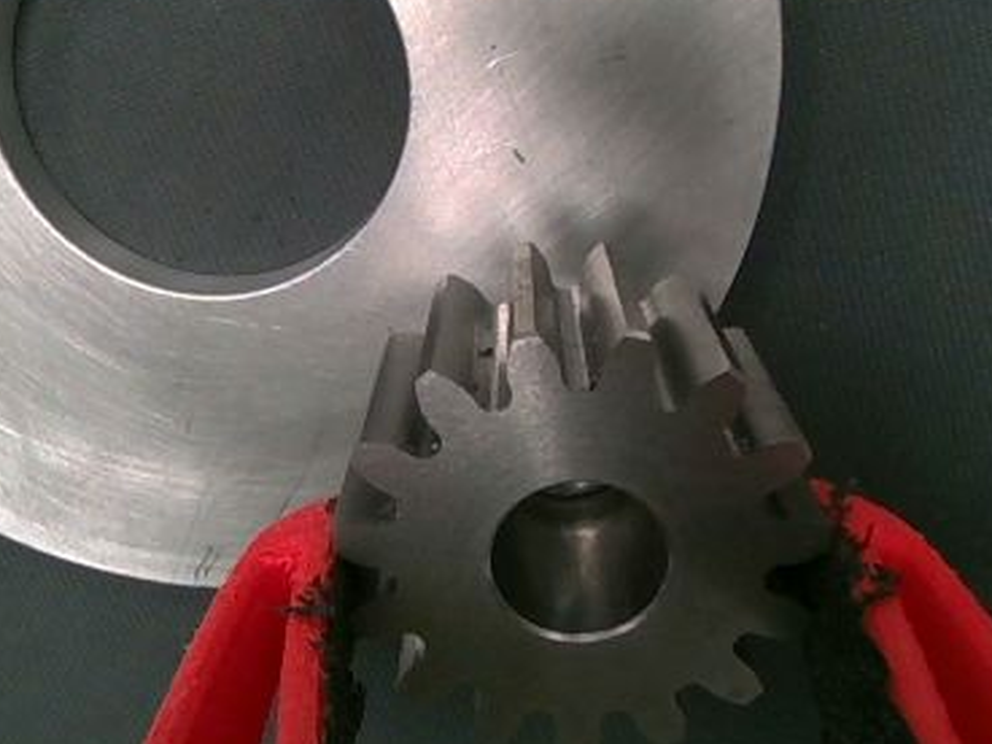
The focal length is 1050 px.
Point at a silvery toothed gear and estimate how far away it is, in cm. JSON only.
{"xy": [572, 505], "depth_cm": 9.6}
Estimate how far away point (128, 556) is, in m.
0.141
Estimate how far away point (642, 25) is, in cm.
11.8
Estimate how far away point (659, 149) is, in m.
0.123
